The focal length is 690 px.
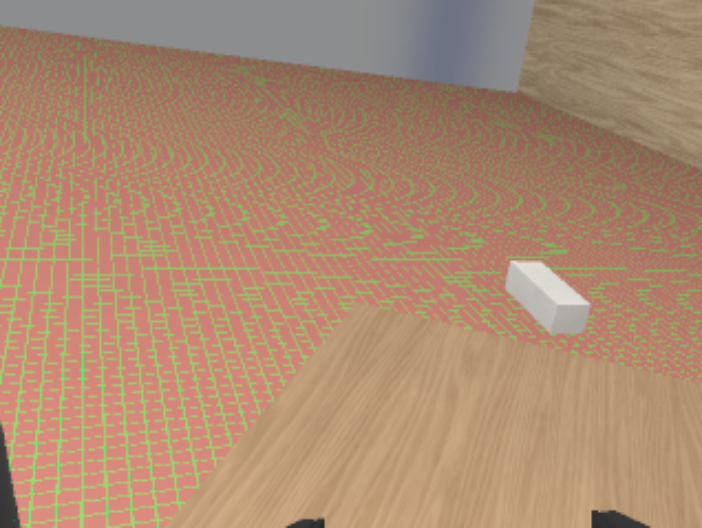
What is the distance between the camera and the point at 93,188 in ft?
1.96

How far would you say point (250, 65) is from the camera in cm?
135.1

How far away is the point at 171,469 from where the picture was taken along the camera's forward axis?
11.18 inches

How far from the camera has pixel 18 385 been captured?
33.2 cm

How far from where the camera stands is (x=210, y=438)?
305mm

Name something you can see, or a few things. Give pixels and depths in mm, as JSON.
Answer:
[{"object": "block", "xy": [548, 297], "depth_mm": 442}]

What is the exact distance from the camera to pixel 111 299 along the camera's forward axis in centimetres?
42.1

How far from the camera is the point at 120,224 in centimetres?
53.3

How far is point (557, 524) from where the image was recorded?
26.4 cm
